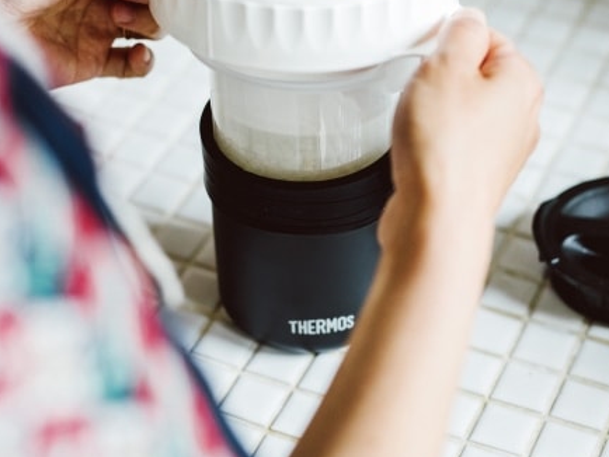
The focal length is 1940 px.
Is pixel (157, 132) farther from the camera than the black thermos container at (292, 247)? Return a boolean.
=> true
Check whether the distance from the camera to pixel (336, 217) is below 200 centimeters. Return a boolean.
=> true
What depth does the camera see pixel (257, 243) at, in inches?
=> about 36 inches
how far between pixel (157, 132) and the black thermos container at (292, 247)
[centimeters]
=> about 23 centimeters
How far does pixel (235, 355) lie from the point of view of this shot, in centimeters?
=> about 97 centimeters
